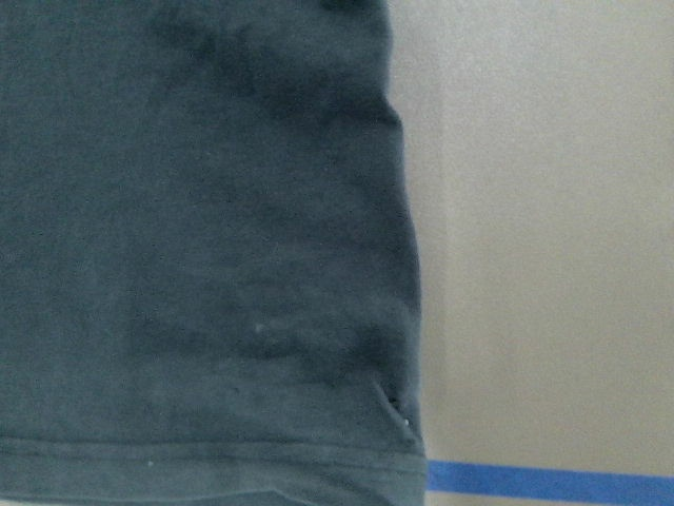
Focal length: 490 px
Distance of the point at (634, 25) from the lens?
about 17.5 cm

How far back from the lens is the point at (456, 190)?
about 17.5 cm

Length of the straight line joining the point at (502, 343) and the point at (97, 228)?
about 15.7 cm

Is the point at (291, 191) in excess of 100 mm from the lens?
yes

